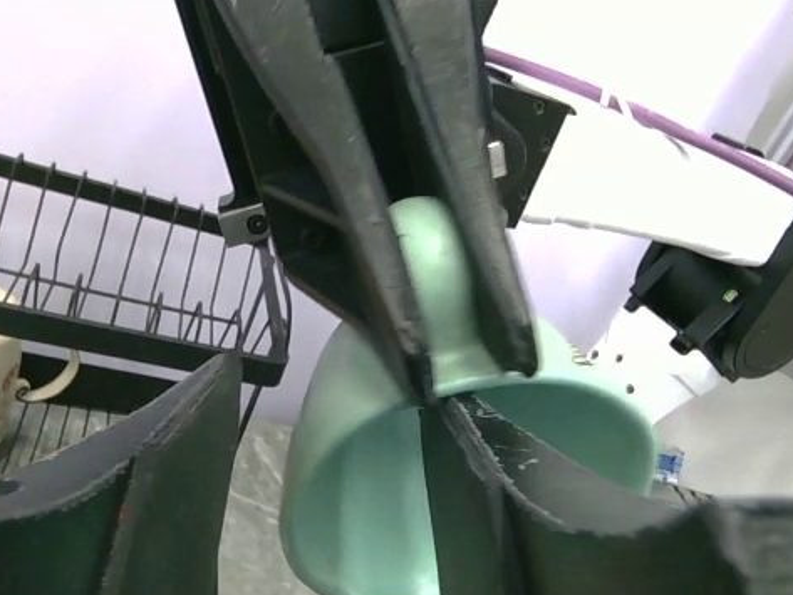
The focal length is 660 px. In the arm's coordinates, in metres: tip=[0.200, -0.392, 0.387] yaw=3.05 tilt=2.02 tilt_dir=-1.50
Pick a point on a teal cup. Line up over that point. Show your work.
Teal cup: pixel (374, 542)
Going straight down, the gripper lands at: (328, 371)
Error right in the image ≈ 0.025 m
Error up in the image ≈ -0.003 m
Image right, in the arm's axes = (cos(yaw), sin(yaw)) = (cos(3.05), sin(3.05)) = (-0.996, 0.091)
Image up, in the arm's axes = (-sin(yaw), cos(yaw)) = (-0.091, -0.996)
Move = error right × image right + error up × image up = 0.025 × (-0.996, 0.091) + (-0.003) × (-0.091, -0.996) = (-0.025, 0.005) m
Target = tip + move = (0.200, -0.392) + (-0.025, 0.005) = (0.175, -0.387) m
Distance to move = √((-0.025)² + 0.005²) = 0.025 m
Lined up to begin with (within 0.02 m)? 0.025 ≥ 0.02, so no
